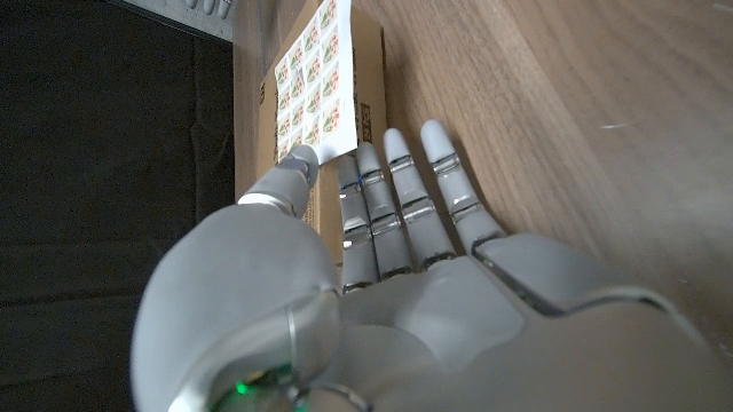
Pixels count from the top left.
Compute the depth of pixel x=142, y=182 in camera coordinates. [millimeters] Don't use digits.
five hundred fifty millimetres
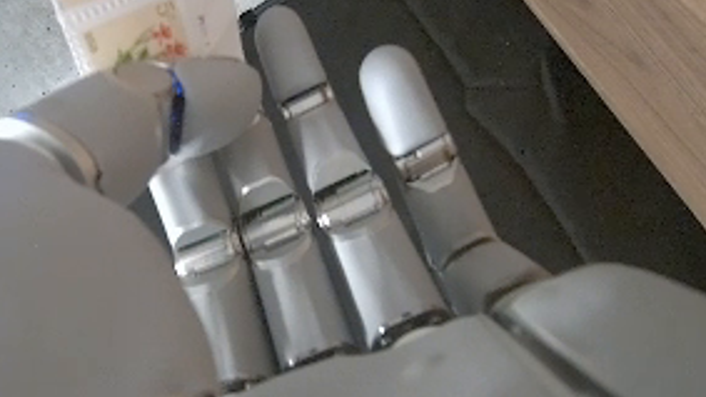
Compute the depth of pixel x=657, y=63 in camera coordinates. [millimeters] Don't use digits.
four hundred seventy-seven millimetres
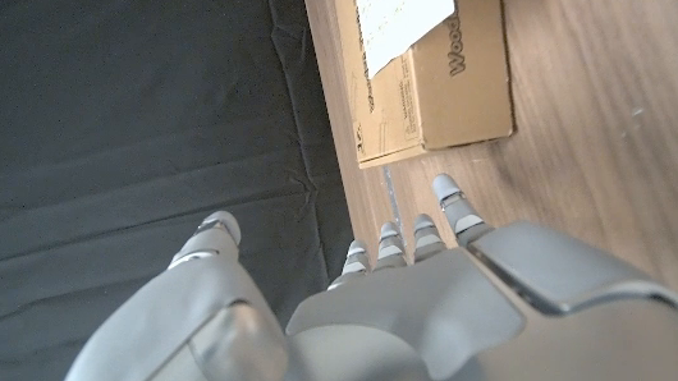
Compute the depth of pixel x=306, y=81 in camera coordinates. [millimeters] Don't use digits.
seven hundred thirty-five millimetres
